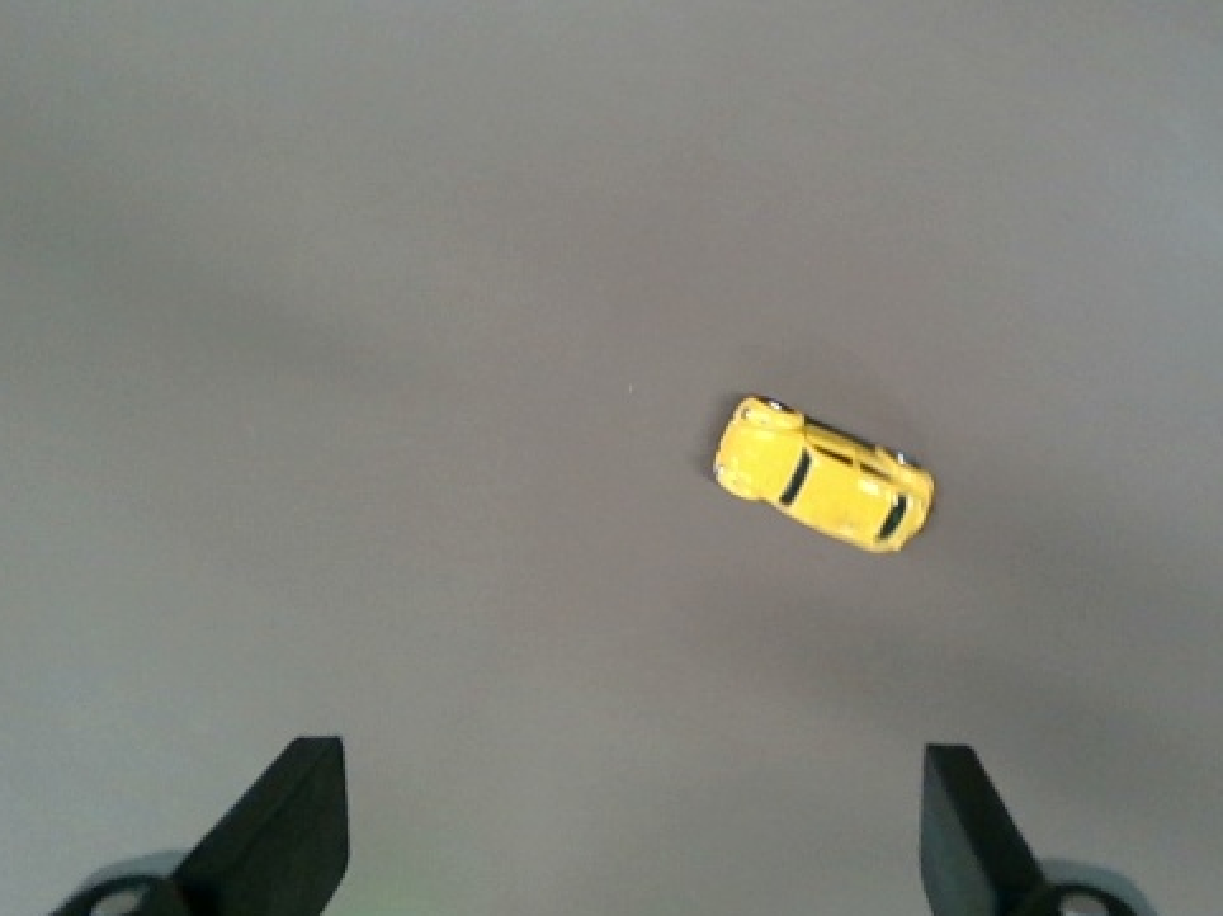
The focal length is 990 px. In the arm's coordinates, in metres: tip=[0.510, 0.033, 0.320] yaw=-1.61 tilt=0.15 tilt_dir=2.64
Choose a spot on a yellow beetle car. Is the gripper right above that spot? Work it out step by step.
Yellow beetle car: pixel (861, 493)
Spot straight below the gripper: (720, 367)
Offset right in the picture ~ 0.066 m
Offset up in the picture ~ -0.051 m
Picture right, in the arm's axes = (cos(yaw), sin(yaw)) = (cos(-1.61), sin(-1.61)) = (-0.039, -0.999)
Picture up, in the arm's axes = (-sin(yaw), cos(yaw)) = (0.999, -0.039)
Move = offset right * picture right + offset up * picture up = 0.066 * (-0.039, -0.999) + (-0.051) * (0.999, -0.039) = (-0.054, -0.064) m
Goal = tip + move = (0.510, 0.033) + (-0.054, -0.064) = (0.456, -0.031) m
Distance to move = sqrt((-0.054)**2 + (-0.064)**2) = 0.084 m
Lined up (within 0.02 m)? 0.084 >= 0.02, so no
